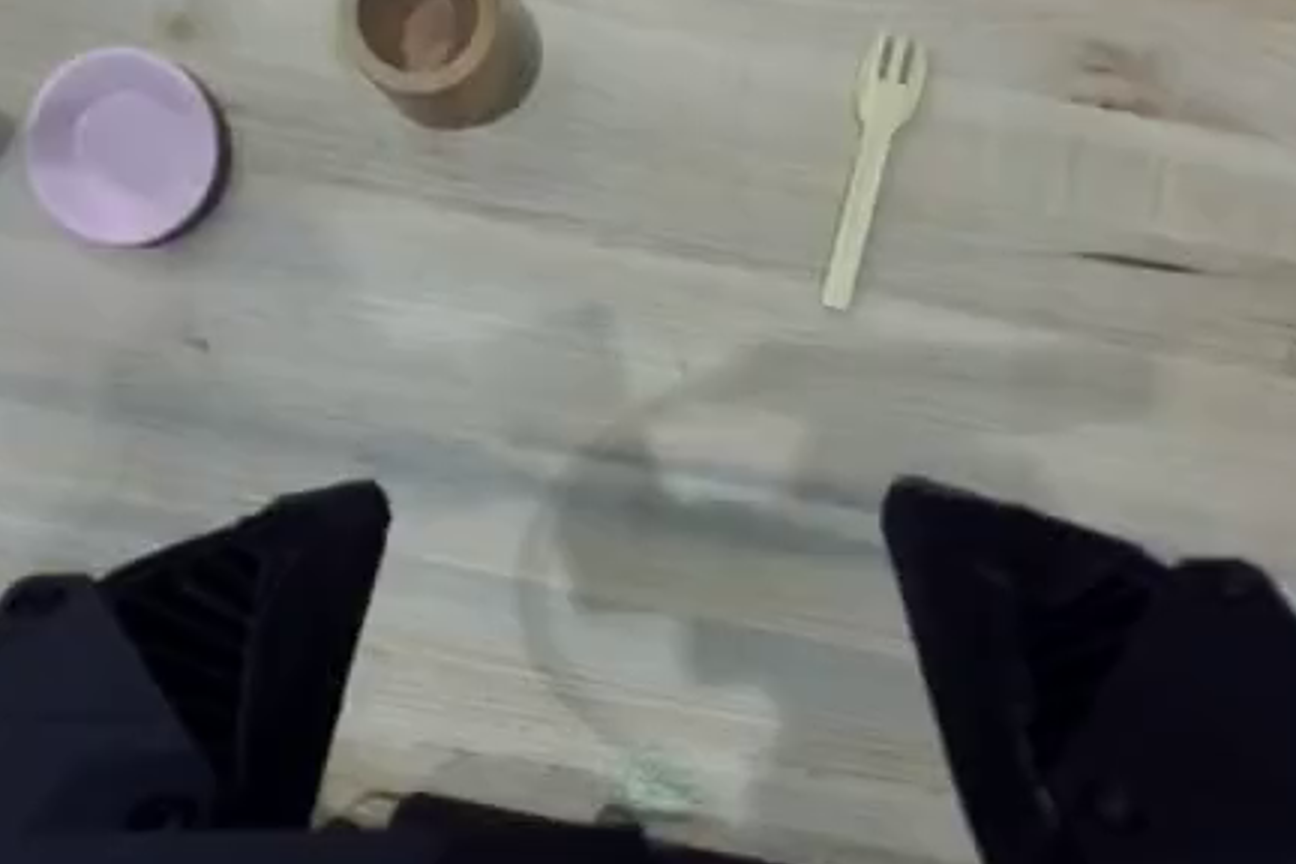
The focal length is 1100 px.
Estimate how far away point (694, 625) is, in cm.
46.0
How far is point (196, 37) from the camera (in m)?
0.451
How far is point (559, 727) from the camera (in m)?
0.464
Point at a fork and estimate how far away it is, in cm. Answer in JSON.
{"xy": [892, 79], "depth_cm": 44.0}
